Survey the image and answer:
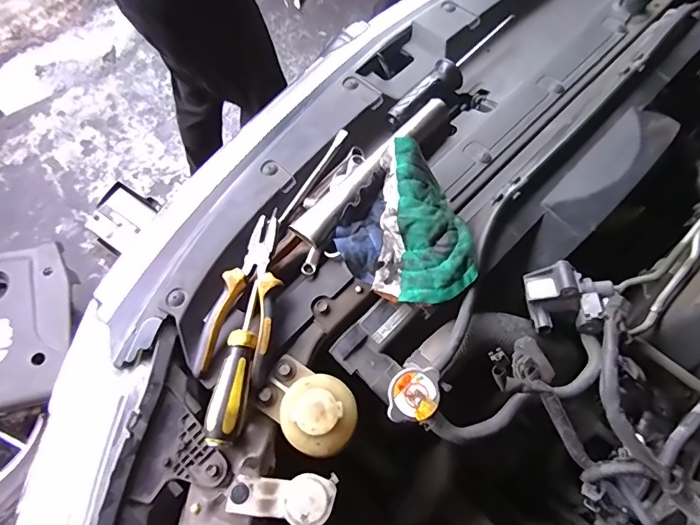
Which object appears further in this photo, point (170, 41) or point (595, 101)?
point (170, 41)

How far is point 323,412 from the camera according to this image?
1.346 feet

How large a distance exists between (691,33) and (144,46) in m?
2.039

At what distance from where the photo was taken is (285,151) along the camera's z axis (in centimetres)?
55.5

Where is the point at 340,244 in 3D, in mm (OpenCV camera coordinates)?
(-9, -18, 469)

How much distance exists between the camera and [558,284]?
453 millimetres

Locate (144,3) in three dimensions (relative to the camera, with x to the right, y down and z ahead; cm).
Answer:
(-38.1, -48.0, 84.8)

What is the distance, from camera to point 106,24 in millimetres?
2118

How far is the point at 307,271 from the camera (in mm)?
494

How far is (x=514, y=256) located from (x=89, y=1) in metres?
2.475

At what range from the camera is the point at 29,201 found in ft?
5.564

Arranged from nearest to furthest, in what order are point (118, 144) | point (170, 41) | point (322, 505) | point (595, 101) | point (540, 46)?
point (322, 505), point (595, 101), point (540, 46), point (170, 41), point (118, 144)

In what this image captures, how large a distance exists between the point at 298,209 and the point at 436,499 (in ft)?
1.225

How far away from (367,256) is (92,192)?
163.8 centimetres

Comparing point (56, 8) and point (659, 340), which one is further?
point (56, 8)

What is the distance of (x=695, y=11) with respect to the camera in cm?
58.9

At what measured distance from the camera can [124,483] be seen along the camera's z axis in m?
0.396

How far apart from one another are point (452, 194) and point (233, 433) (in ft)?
1.127

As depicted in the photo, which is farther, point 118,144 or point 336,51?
point 118,144

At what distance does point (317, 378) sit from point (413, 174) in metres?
0.229

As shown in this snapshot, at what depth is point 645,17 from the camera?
0.622 metres

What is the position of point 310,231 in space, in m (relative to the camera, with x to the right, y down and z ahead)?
(-0.042, -0.034, 0.495)

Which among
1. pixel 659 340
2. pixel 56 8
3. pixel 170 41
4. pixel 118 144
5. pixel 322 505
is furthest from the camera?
pixel 56 8
